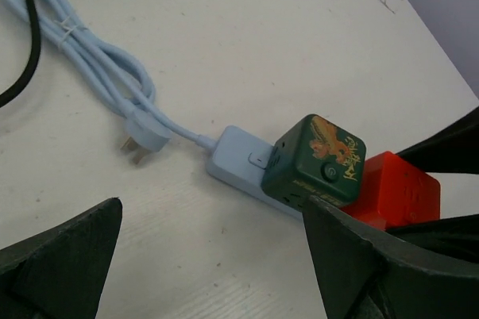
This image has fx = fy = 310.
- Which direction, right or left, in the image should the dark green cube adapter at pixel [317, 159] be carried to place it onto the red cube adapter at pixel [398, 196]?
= right
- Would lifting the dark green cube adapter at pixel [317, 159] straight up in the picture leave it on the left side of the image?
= no
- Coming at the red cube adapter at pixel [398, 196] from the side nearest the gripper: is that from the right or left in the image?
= left
